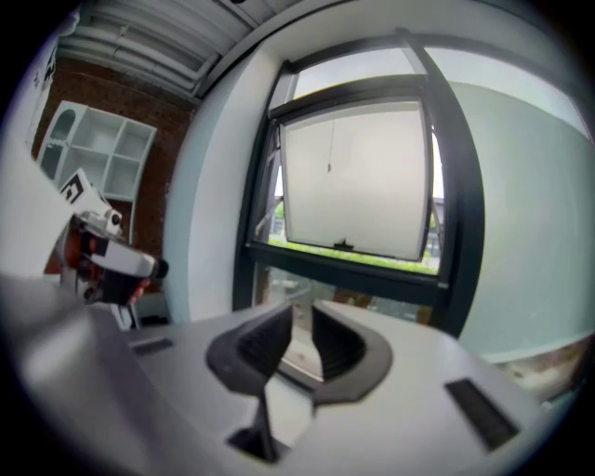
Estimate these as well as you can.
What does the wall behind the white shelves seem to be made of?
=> It seems to be made of reddish-brown brick.
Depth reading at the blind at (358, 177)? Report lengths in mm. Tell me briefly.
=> About 652 mm from the camera.
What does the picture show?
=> A fisheye view over a gripper with black fingers shows a dark-framed window with a pale panel, white shelves on a brick wall, and some robotic-looking equipment on the left.
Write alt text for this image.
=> Wide-angle gripper view of a room with a dark-framed window and white wall shelves.
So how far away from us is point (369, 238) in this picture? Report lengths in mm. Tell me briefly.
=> 695 mm.
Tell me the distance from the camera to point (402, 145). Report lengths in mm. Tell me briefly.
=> Maybe 498 mm.
